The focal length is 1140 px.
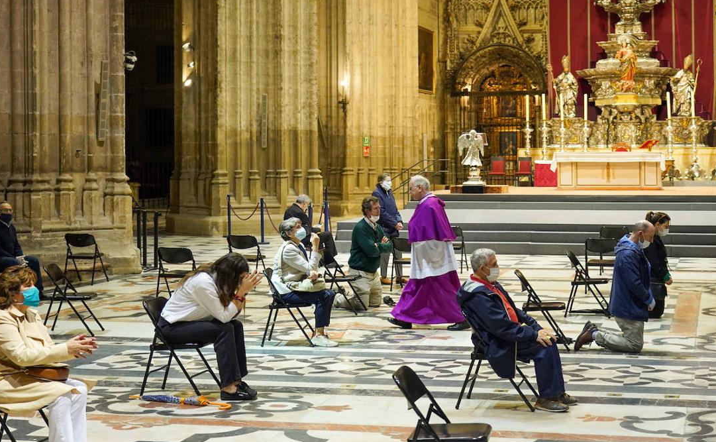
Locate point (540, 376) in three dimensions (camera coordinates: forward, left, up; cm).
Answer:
(795, -128, -109)

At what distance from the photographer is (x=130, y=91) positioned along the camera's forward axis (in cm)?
3602

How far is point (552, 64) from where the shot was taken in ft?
114

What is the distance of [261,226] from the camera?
70.3 ft

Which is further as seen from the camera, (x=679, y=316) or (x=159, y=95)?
(x=159, y=95)

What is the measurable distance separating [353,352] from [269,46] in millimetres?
15365

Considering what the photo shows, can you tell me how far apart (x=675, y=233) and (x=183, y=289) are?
13.1 meters

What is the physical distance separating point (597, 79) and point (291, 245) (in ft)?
78.7

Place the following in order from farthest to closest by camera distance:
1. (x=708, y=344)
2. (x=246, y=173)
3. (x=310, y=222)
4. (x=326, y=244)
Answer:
(x=246, y=173) > (x=310, y=222) > (x=326, y=244) > (x=708, y=344)

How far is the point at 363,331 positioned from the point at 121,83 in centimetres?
758

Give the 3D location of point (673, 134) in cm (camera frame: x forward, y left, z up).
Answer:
(3204, -890, 243)

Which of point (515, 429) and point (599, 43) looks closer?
point (515, 429)

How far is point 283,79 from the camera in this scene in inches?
982

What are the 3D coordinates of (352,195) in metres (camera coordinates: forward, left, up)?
(28.72, 0.13, 0.64)

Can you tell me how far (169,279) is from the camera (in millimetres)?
15889

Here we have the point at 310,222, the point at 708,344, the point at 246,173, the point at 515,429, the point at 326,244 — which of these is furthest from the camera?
the point at 246,173

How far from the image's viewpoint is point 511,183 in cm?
3427

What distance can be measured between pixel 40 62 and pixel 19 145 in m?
1.24

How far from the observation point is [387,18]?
30243 mm

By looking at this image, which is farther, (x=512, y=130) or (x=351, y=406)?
(x=512, y=130)

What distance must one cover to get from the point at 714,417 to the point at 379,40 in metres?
23.2

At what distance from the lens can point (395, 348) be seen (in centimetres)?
1052

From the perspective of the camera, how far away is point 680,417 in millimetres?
7571
